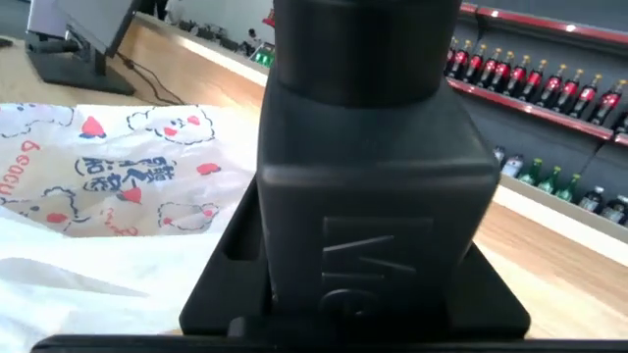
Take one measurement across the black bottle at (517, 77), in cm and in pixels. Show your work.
Real span ≈ 22.4 cm
Endpoints: (510, 95), (528, 56)
Span in pixels = √((528 − 510)² + (95 − 56)²) = 43 px
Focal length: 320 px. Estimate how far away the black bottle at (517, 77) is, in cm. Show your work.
Distance from the camera = focal length × real span / span in pixels = 320 × 22.4 / 43 = 166.7 cm
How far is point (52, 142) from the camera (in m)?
0.31
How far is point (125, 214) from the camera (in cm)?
33.0
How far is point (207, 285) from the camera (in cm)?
7.2
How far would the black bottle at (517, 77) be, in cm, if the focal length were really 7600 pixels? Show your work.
Distance from the camera = focal length × real span / span in pixels = 7600 × 22.4 / 43 = 3959.1 cm
